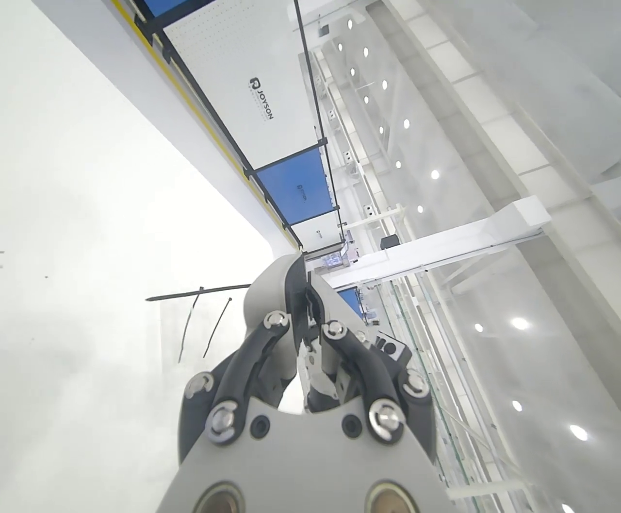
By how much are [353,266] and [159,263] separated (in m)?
3.91

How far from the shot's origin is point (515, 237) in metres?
2.70

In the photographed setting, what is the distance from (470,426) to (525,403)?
156.0cm

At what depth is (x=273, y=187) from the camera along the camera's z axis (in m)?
2.62

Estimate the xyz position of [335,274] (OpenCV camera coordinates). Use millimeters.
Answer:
(554, 72, 4227)

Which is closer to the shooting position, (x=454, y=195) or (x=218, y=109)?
(x=218, y=109)

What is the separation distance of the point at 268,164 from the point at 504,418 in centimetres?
562.5

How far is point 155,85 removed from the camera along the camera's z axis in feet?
4.41

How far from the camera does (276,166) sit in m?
2.37

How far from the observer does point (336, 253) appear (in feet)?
14.04

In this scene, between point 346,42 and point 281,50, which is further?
point 346,42

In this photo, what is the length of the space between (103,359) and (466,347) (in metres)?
5.76

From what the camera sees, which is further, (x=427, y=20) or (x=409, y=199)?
(x=409, y=199)

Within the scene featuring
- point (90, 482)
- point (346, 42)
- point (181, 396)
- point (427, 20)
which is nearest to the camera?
point (90, 482)

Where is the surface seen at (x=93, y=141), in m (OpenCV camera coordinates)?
(-0.250, -0.152, 0.250)

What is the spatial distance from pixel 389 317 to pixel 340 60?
6563 mm

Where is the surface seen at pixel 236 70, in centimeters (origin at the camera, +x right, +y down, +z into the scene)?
(-52.7, -148.6, 160.0)

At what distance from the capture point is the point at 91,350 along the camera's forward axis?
0.20 m

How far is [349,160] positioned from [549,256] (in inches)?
169.15

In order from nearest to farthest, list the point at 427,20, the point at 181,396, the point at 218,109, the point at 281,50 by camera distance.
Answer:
the point at 181,396, the point at 281,50, the point at 218,109, the point at 427,20

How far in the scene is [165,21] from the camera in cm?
133.8

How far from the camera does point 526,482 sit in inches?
130.37

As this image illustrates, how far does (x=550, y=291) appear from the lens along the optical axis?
2691 millimetres
